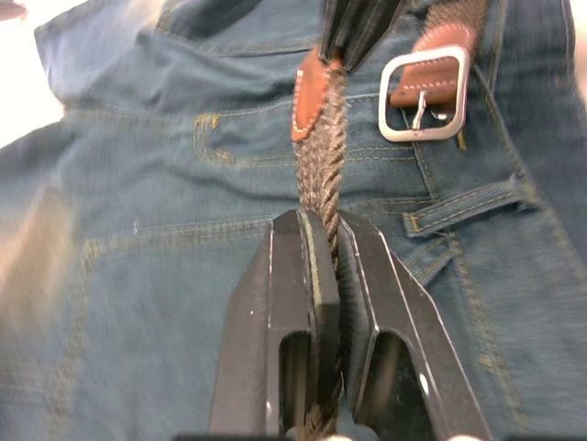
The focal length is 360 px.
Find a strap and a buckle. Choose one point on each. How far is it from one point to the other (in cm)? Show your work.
Strap: pixel (455, 22), depth ≈ 19.4 cm
Buckle: pixel (435, 133), depth ≈ 17.6 cm
Offset across the image ≈ 6.8 cm
Depth offset = 19.4 - 17.6 = 1.8 cm
Straight-line distance = √(offset across the image² + depth offset²) = √(6.8² + 1.8²) = 7.0 cm
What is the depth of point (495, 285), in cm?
13.8
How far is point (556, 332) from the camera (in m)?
0.123
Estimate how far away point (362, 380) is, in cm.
6.3
